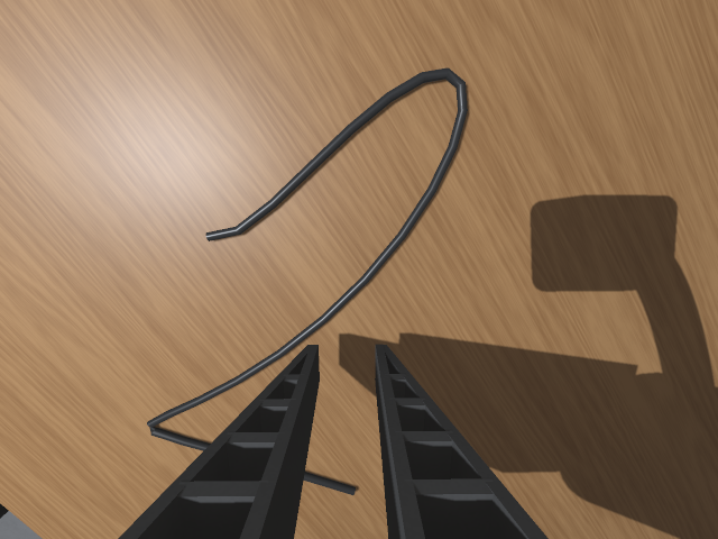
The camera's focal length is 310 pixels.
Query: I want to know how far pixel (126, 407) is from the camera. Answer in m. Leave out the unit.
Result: 0.144
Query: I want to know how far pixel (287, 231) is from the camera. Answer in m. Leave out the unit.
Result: 0.128
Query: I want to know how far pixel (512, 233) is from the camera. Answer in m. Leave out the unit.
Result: 0.131
